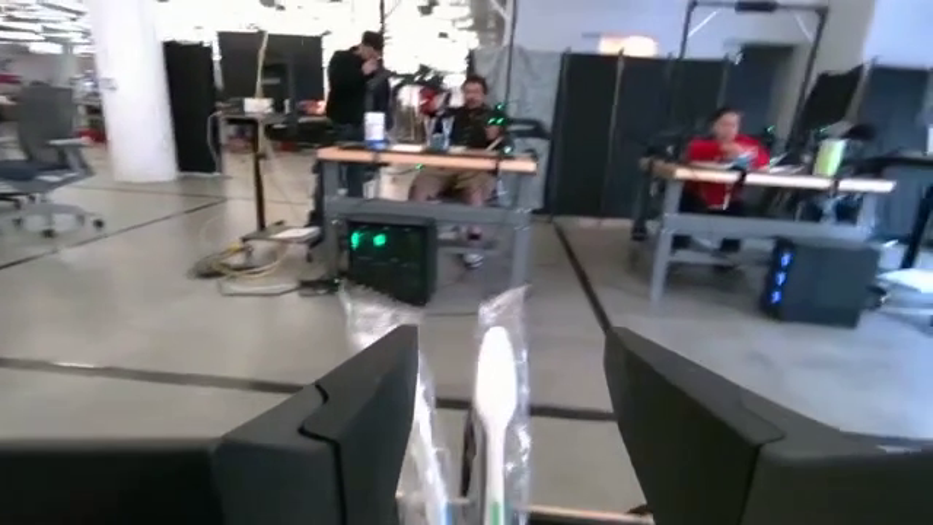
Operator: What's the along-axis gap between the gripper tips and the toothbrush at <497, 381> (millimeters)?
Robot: around 34 mm
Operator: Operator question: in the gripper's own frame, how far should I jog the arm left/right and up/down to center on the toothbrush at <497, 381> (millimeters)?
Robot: left by 1 mm / down by 33 mm
